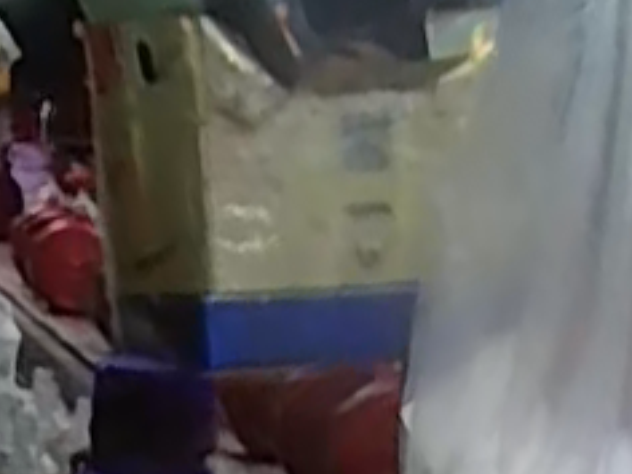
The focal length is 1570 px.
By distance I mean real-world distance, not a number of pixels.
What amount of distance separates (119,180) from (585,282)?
0.210 metres

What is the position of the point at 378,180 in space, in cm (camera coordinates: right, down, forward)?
(2.4, -2.2, 62.4)

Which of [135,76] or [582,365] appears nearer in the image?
[582,365]

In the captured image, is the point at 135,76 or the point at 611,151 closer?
the point at 611,151

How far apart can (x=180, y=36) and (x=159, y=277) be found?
0.097 m

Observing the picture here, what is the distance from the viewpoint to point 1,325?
167.9 centimetres

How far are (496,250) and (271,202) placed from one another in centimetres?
9.4

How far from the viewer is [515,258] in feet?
1.812

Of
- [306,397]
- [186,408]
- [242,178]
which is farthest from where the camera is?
[306,397]

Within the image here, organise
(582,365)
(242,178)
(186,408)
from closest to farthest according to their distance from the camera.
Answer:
1. (582,365)
2. (242,178)
3. (186,408)

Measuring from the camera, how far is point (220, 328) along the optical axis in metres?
0.604

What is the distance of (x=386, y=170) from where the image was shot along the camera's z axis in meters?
0.629

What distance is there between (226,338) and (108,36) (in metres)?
0.126

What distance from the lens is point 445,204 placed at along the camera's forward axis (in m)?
0.589

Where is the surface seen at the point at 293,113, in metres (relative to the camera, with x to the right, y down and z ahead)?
(-0.009, -0.047, 0.598)

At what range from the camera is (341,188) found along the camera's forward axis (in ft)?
1.981

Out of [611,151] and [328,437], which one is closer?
[611,151]

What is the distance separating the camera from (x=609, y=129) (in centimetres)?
53.2

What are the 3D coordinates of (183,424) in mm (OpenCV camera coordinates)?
(-67, 95, 794)

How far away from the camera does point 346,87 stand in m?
0.600

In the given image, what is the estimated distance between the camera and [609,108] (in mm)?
532

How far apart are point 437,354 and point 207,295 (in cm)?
9.3

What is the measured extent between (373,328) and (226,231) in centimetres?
7.3
